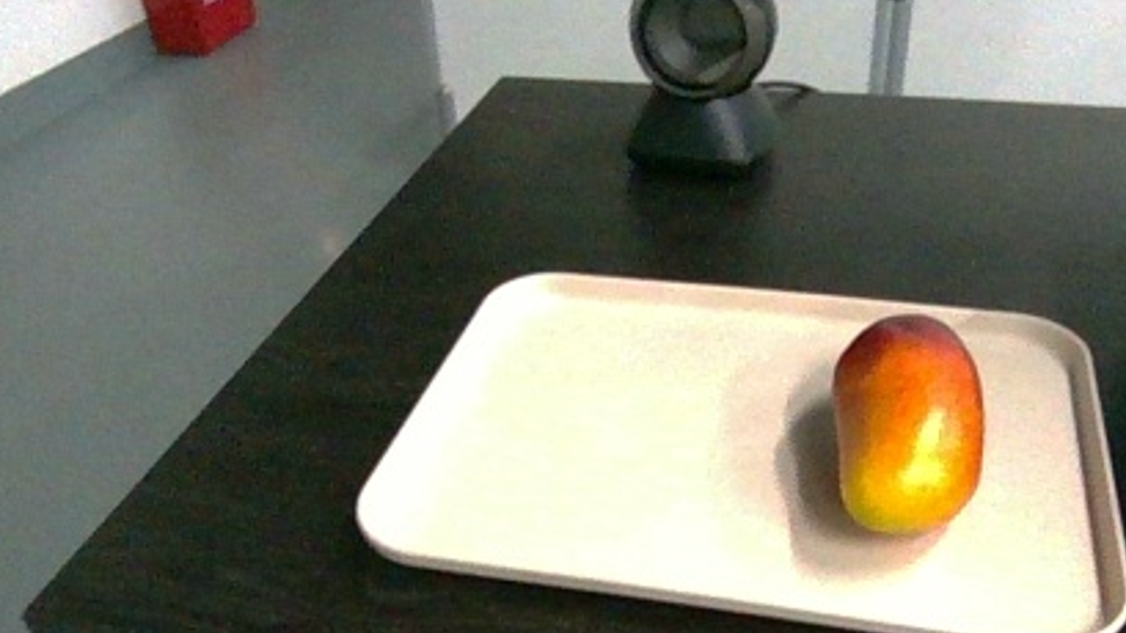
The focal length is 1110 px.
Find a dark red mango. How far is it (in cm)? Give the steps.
Pixel: (909, 425)
Edges: (835, 425), (984, 425)
Span in the image = 984 - 835 = 149 px
Real span ≈ 5.7 cm
Distance = focal length * real span / span in the image = 1110 * 5.7 / 149 = 42.5 cm
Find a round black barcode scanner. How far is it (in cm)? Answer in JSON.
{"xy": [703, 64], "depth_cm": 69.9}
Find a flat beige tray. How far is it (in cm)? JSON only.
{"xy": [620, 449], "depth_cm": 49.7}
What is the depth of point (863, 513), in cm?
42.4
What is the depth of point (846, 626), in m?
0.407
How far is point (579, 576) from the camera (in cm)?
42.6
